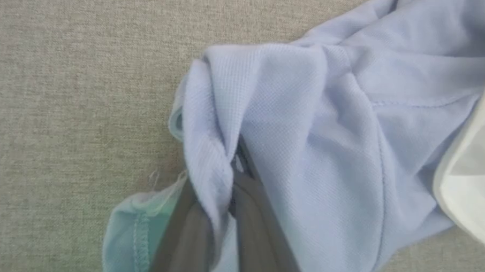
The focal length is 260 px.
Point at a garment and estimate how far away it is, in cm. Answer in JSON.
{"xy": [383, 89], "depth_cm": 12.3}
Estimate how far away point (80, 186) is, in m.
0.115
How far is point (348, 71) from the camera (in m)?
0.120
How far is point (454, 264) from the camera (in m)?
0.143
